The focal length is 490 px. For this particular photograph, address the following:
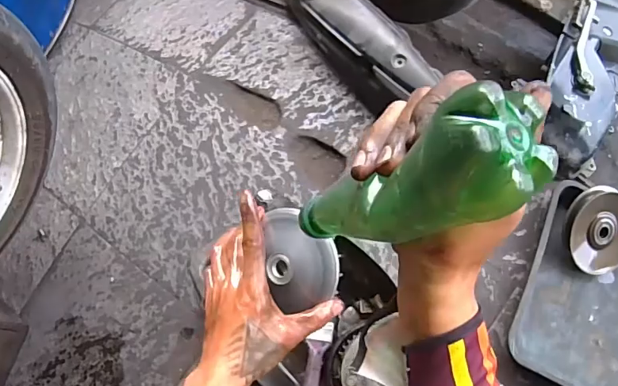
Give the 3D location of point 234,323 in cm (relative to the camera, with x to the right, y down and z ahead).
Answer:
(-6.2, 10.8, 39.4)

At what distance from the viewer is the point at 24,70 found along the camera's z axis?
495mm

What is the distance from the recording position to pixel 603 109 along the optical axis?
623mm

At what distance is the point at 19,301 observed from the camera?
27.45 inches

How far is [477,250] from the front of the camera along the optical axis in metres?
0.240

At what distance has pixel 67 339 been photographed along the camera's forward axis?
660mm

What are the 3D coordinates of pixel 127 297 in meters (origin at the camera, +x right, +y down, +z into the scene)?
(-0.267, 0.148, 0.674)

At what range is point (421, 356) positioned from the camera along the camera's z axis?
274 mm

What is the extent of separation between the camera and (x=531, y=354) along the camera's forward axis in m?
0.566

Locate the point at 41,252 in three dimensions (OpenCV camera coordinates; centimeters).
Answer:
(-44.1, 8.2, 72.1)

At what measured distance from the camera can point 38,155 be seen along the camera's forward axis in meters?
0.596

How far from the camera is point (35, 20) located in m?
0.803
